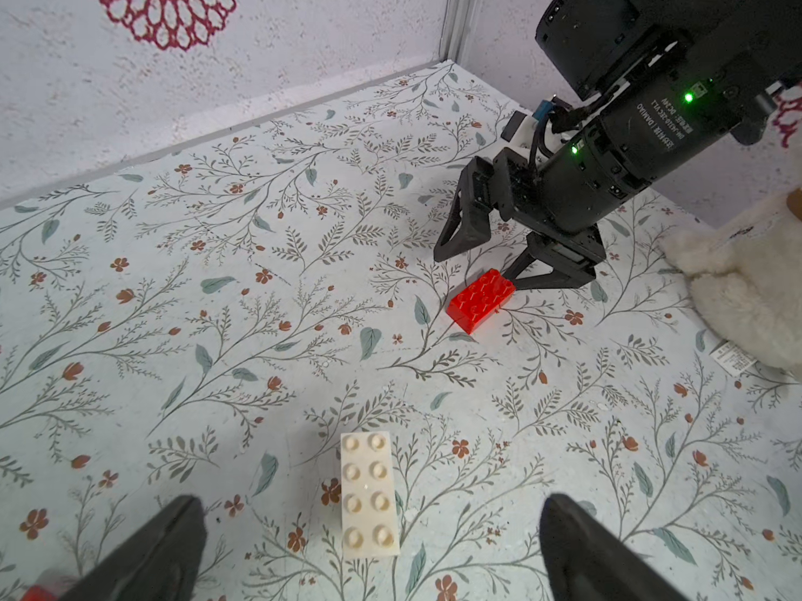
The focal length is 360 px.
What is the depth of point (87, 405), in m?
0.279
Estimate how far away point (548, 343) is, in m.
0.343
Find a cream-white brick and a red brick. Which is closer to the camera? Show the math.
Cream-white brick: at (370, 495), depth ≈ 21.1 cm
Red brick: at (480, 299), depth ≈ 34.3 cm
Comparison: 21.1 < 34.3
Closer: cream-white brick
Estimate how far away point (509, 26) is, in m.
0.624
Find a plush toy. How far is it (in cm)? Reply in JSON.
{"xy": [796, 290], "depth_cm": 32.2}
